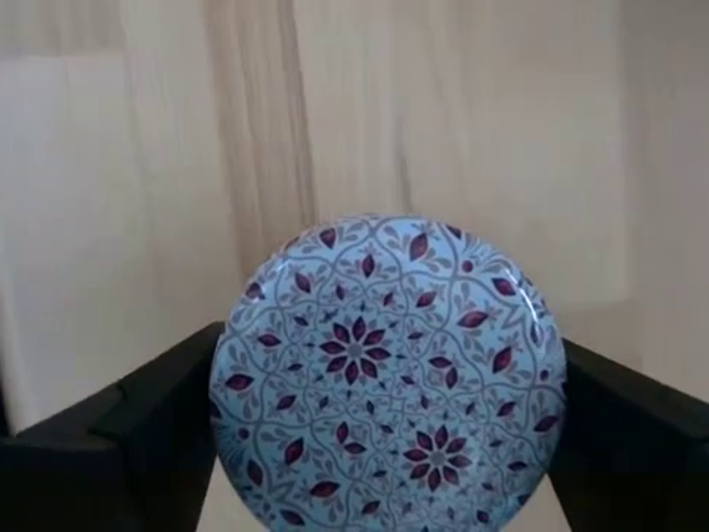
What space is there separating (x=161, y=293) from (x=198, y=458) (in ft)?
0.20

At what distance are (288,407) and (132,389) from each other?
0.03 metres

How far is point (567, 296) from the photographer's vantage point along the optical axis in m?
0.15

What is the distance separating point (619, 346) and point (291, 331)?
116mm

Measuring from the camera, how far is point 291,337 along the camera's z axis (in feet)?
0.27

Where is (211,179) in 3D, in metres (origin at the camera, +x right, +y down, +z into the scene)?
(-0.039, -0.024, 0.130)

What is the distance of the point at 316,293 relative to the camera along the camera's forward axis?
0.08m

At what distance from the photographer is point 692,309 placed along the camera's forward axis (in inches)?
5.99

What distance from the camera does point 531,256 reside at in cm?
14.4

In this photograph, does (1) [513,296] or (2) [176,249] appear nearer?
(1) [513,296]

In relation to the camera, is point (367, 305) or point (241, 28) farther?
point (241, 28)

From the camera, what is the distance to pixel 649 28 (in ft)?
0.46

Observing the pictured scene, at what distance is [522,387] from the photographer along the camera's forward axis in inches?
3.24

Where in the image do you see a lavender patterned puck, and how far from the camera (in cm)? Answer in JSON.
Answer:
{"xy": [389, 368], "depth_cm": 8.2}

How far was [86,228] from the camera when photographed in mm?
128

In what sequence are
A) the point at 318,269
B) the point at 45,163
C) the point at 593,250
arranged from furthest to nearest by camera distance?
the point at 593,250 > the point at 45,163 > the point at 318,269

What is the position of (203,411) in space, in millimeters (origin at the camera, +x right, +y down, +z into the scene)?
(-27, 26, 83)

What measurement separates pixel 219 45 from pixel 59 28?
42 mm
